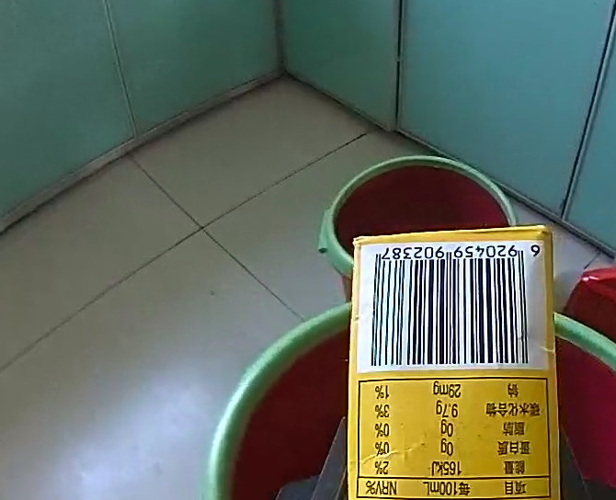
Q: Estimate the true distance between the point at (598, 393) and the point at (187, 335). Measure in centimeters. Roughly is fine. Spell it out.
A: Seventy-five centimetres.
Q: Is the point at (317, 79) less than 200 centimetres out from the lens?
A: Yes.
Q: Please estimate how far the point at (5, 460) lies from the point at (580, 35). Measure in centimeters. Roughly is fine. Spell it out.
A: One hundred fourteen centimetres.
